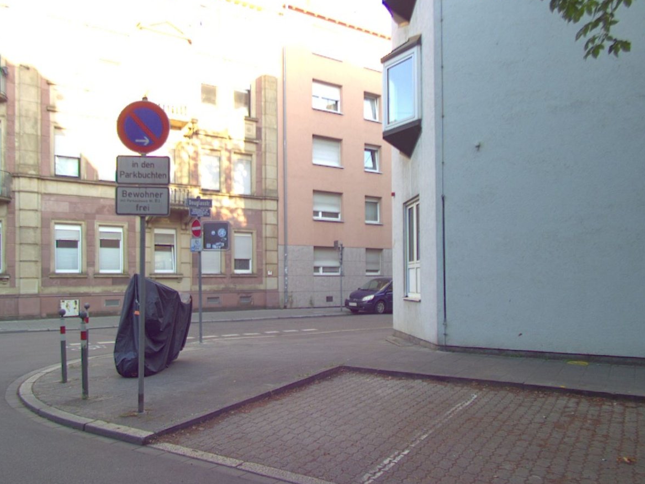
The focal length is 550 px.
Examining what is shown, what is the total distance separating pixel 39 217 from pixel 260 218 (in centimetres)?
983

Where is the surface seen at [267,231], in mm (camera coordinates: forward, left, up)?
(25661, 2590, 449)

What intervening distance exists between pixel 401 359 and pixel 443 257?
2136mm

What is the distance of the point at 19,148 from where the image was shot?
62.1ft

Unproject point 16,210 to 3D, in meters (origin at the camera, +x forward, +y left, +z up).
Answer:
(18.78, 11.01, 1.14)

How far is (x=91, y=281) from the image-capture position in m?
20.4

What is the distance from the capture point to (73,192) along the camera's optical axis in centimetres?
2019

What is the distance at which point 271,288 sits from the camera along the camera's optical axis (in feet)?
83.9

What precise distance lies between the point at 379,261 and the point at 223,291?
389 inches

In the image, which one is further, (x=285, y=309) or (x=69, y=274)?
(x=285, y=309)

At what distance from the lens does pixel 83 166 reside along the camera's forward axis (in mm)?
20493

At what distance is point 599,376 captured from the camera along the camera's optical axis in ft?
26.3

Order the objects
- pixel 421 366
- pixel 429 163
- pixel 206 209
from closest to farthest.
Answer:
1. pixel 421 366
2. pixel 429 163
3. pixel 206 209

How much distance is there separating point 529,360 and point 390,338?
4.24m

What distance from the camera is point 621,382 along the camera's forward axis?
7.61 meters

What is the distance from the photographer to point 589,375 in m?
8.04

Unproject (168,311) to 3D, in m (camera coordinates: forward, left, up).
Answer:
(8.58, 2.46, -1.08)

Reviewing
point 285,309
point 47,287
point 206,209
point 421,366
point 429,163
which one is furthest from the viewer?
point 285,309

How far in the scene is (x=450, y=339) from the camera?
399 inches

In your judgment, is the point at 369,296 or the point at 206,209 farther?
the point at 369,296

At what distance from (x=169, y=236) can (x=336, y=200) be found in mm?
9643

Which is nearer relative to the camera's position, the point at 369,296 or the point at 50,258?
the point at 50,258

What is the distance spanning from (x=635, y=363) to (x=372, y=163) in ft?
77.8
